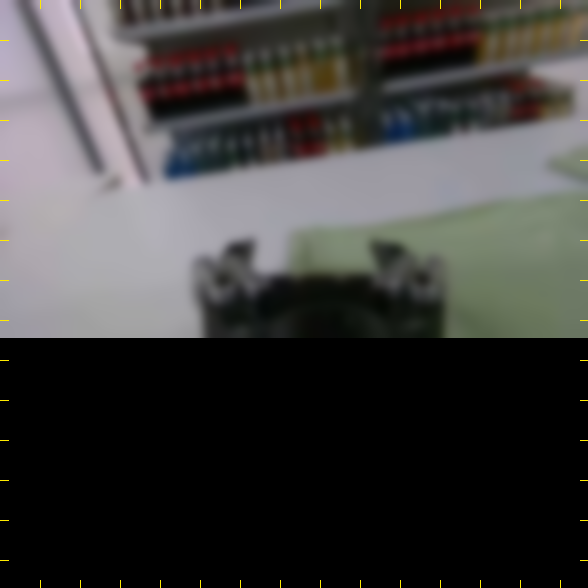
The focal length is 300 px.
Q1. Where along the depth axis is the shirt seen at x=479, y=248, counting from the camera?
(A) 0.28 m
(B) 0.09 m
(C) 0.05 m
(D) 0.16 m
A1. A

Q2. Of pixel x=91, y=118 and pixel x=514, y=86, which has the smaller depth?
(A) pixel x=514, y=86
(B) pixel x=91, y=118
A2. A

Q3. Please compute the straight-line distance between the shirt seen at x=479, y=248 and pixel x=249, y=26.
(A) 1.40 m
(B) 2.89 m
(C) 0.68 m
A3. A

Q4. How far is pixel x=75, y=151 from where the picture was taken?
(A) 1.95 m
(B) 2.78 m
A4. A

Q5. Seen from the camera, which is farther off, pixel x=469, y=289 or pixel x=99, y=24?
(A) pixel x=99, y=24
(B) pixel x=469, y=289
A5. A

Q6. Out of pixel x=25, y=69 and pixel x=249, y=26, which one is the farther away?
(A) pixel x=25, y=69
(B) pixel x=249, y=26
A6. A

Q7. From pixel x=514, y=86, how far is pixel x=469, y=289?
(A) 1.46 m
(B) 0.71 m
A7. A

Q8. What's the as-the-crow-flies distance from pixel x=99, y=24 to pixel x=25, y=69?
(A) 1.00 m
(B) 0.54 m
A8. A

